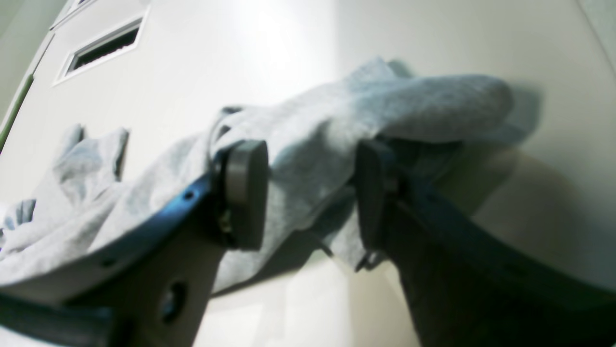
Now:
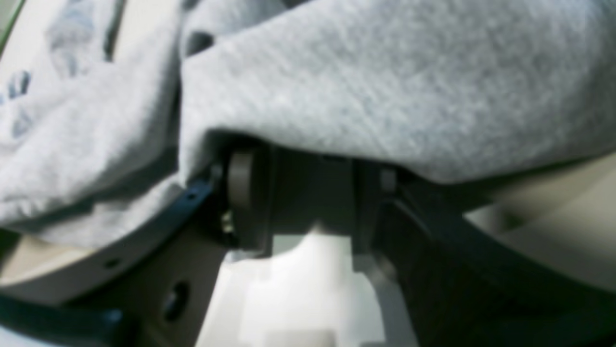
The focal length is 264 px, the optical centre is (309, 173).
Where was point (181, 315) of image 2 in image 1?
on the gripper
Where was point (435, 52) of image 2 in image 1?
[276, 223]
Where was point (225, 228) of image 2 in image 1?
on the gripper
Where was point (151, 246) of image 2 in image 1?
on the gripper
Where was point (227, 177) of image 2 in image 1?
on the gripper
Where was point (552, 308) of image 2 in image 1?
on the gripper
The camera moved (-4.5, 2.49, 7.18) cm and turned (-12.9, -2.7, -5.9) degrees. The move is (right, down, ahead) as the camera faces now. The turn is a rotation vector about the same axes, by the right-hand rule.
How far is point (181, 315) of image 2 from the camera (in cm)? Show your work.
Match in image 1: it moves with the camera, so can't triangulate
Depth ≈ 7.0 cm
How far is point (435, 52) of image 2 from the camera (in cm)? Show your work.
Match in image 1: (276, 223)
Lens distortion: small
Corrected for the turn = (276, 223) rotated by (12.9, 2.7, 5.9) degrees = (287, 160)
Parallax in x = 287 - 435 = -148 px
Pixels from centre = 287 - 309 = -22 px
Depth = (focal length × move right - pixels from centre × move ahead) / parallax = (264 × (-4.5) - (-22) × 7.18) / (-148) = (-1188 - (-157.96)) / (-148) = -1030.04 / (-148) = 7.0 cm
